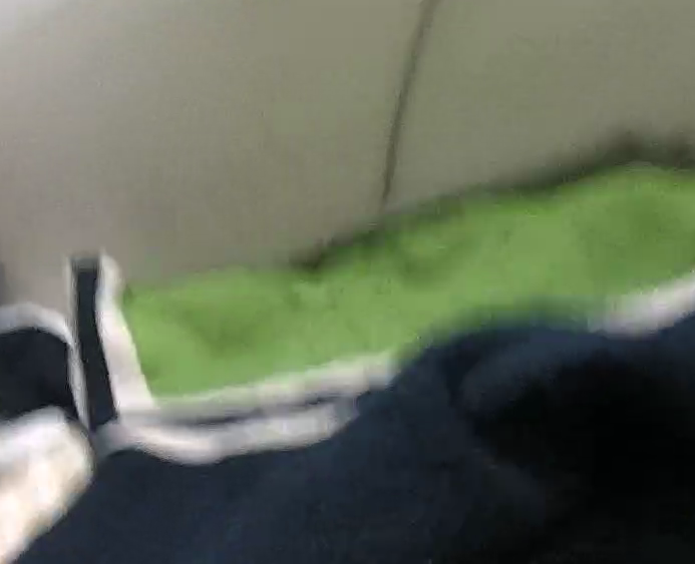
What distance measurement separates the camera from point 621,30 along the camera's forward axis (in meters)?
0.469

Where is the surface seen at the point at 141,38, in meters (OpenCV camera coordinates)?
(-0.165, -0.196, 0.557)

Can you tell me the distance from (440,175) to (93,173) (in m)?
0.291

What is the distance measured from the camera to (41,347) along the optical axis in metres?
0.566

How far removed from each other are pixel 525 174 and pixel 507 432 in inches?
16.40

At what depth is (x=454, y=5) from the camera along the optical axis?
0.493 metres

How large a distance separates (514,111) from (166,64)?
266mm

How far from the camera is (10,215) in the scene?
0.645m

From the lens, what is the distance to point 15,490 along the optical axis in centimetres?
41.3

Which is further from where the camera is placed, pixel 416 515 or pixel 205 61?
pixel 205 61

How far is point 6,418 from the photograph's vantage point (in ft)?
1.676

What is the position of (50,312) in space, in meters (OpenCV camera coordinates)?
(-0.281, 0.017, 0.672)

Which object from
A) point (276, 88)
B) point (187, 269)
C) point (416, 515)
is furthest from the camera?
point (187, 269)

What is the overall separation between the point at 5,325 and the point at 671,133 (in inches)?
20.83

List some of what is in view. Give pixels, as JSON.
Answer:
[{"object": "single green mat", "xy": [410, 277]}]

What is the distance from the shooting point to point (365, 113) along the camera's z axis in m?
0.537

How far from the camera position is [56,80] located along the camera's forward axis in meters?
0.586

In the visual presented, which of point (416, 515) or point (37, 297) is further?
point (37, 297)
